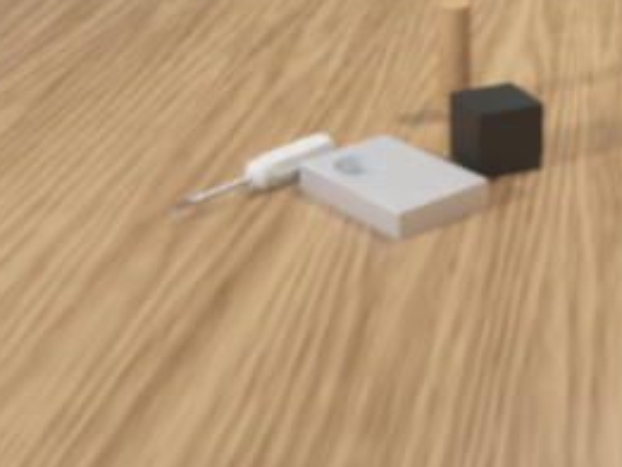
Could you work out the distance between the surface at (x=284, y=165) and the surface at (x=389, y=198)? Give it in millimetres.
74 mm

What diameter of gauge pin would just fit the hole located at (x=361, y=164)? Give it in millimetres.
28 mm

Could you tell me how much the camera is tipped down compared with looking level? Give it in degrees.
27°

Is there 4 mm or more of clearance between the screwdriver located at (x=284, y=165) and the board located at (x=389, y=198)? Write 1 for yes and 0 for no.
1

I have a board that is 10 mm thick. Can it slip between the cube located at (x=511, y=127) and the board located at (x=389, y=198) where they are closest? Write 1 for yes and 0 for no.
1

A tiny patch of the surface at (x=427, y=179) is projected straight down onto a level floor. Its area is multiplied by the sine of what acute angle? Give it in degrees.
90°

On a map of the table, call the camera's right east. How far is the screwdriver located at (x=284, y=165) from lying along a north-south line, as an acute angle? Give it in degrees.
50°

